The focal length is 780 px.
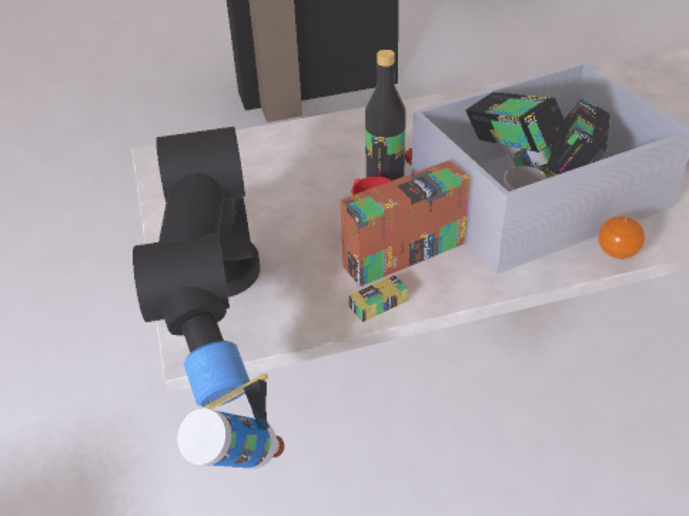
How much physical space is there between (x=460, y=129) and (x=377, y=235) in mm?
359

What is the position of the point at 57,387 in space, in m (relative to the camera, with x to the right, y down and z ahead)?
(-0.747, 0.336, 2.043)

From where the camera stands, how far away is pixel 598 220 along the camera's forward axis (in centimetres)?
142.0

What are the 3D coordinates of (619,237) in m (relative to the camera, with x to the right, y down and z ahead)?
(0.471, -0.036, 1.354)

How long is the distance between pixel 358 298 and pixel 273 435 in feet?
1.143

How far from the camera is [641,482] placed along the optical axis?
1.798 meters

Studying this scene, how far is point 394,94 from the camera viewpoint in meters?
1.409

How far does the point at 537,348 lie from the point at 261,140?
0.932 metres

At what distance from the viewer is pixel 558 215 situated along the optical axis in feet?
4.458

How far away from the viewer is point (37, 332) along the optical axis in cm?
218.8

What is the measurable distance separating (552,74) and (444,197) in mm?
424

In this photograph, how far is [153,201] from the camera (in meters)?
1.565

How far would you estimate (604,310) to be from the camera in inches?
86.41

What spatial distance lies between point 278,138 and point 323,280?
467mm

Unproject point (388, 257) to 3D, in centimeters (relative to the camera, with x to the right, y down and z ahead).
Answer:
(7.6, -0.2, 135.7)

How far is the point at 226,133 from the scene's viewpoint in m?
1.145

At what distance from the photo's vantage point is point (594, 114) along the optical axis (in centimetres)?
147.4
